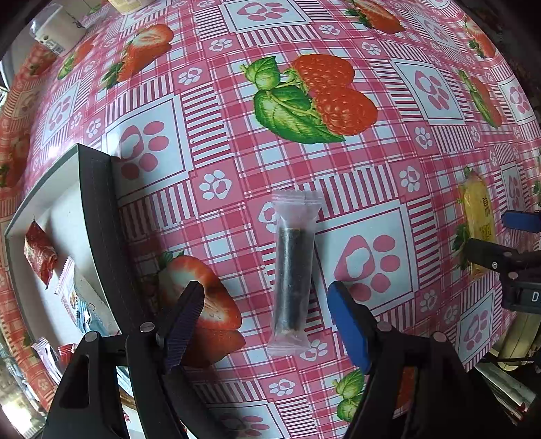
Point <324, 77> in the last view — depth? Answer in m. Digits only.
0.12

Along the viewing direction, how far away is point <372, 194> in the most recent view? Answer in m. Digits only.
0.12

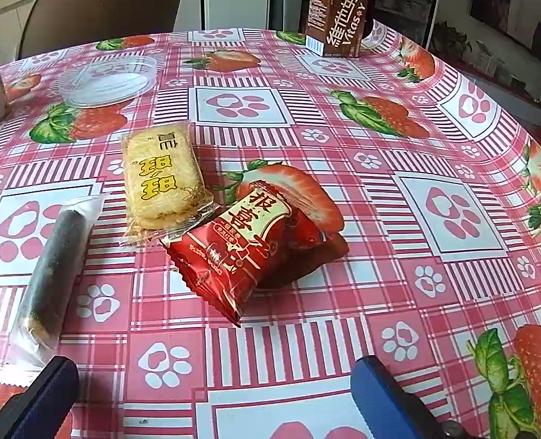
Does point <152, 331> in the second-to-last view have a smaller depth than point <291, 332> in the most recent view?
Yes

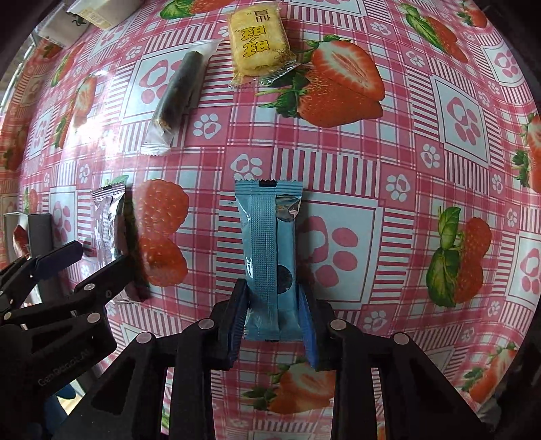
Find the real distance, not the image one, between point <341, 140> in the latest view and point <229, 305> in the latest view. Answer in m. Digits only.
0.11

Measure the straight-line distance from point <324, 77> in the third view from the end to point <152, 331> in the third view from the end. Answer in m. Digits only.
0.18

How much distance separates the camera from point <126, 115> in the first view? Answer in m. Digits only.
0.12

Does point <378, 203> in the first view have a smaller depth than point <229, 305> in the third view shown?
No

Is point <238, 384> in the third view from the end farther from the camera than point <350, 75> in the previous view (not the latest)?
No

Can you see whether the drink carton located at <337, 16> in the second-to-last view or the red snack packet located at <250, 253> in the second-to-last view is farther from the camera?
drink carton

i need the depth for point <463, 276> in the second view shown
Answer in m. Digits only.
0.16

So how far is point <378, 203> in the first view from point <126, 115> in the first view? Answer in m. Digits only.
0.20

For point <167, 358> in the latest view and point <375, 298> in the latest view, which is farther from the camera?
point <375, 298> in the latest view

